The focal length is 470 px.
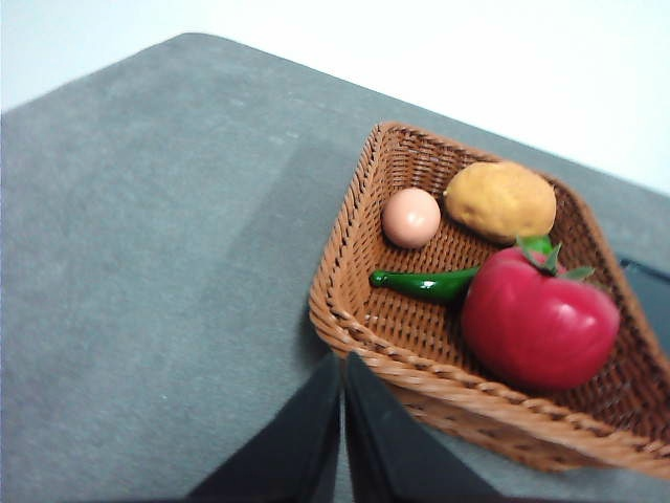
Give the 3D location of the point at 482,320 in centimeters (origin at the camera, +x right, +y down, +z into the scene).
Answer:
(7.6, 3.7, 25.9)

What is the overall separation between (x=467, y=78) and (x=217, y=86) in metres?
0.345

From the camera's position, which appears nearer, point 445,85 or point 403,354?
point 403,354

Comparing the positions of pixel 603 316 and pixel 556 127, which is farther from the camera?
pixel 556 127

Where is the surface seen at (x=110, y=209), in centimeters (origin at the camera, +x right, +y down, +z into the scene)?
(-15.3, -2.8, 31.4)

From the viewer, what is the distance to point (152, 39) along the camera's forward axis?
2.234ft

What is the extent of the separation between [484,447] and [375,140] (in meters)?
0.238

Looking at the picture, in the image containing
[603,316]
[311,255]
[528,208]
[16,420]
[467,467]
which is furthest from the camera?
[528,208]

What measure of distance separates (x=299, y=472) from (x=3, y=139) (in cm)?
37.0

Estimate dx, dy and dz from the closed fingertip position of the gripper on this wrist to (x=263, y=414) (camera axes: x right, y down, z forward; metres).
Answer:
(-0.039, 0.049, 0.107)

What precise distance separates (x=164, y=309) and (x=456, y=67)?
21.70 inches

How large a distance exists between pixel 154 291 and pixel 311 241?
121mm

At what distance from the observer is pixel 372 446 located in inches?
3.19

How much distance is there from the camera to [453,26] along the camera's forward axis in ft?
2.068

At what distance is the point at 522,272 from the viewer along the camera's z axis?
10.11 inches

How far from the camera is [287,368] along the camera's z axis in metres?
0.256

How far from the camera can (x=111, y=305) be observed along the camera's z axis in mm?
254

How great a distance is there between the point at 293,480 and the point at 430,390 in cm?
13.6

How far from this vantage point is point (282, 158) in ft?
1.445

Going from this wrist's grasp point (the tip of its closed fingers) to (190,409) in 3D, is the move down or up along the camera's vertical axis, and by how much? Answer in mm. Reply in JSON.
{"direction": "down", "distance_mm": 43}

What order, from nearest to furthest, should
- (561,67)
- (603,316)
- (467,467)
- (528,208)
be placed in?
(467,467) → (603,316) → (528,208) → (561,67)

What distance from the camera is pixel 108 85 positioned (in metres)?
0.452

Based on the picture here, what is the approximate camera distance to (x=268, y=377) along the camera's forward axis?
0.247 m

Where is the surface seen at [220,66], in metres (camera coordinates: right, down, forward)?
(-0.150, -0.227, 0.584)

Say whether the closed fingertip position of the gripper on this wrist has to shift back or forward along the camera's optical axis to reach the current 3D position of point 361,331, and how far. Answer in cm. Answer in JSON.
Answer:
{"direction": "forward", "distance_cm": 8.0}

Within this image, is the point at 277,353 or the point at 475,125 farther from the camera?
the point at 475,125

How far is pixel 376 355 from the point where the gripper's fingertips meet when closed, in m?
0.077
